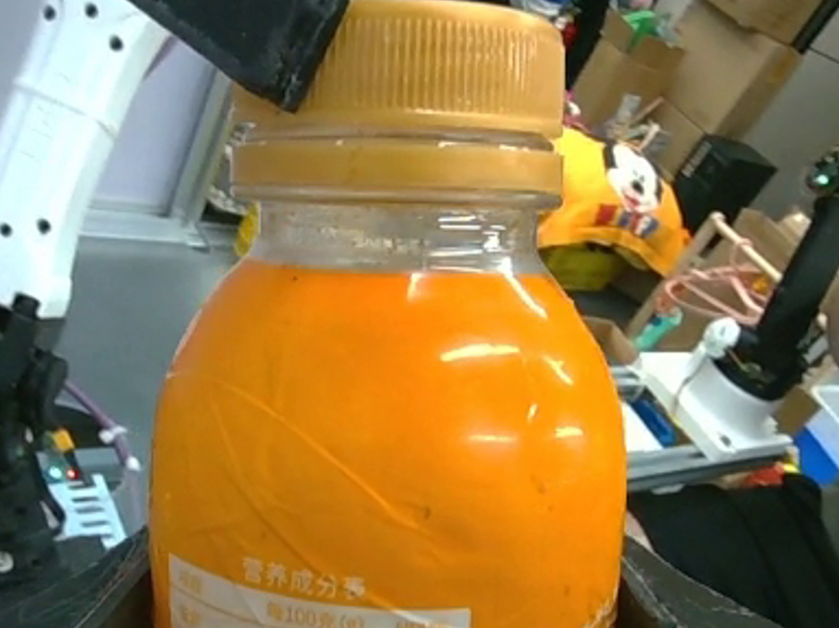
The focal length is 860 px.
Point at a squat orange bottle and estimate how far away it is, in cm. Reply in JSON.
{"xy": [391, 489], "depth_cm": 8.5}
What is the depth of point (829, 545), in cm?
92.3
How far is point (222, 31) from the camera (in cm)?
8.9
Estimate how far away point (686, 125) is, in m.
3.566
